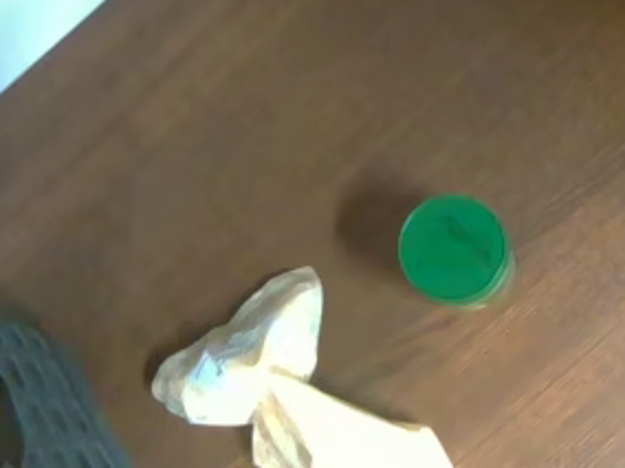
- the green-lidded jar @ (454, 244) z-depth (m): 0.436
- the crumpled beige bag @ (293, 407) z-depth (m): 0.449
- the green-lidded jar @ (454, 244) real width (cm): 6.8
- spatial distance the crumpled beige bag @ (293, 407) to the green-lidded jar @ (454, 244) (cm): 14.5
